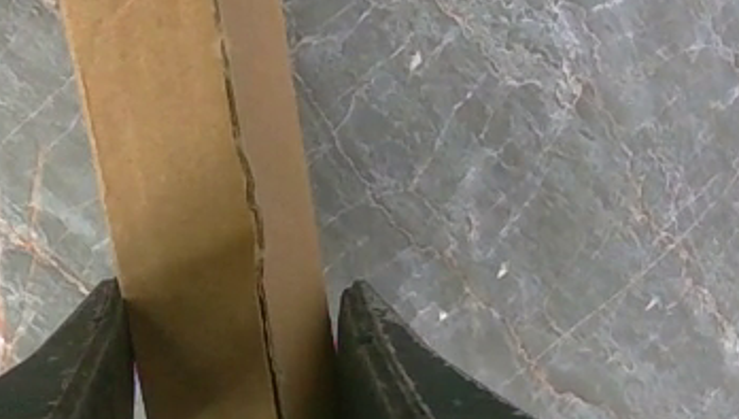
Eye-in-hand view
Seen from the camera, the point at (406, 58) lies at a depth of 28 cm.
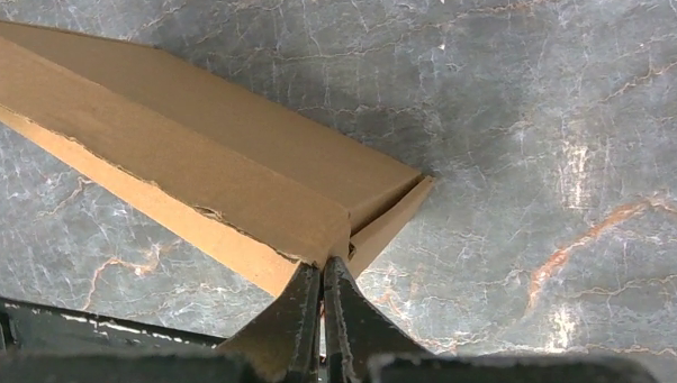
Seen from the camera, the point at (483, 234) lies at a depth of 27 cm.
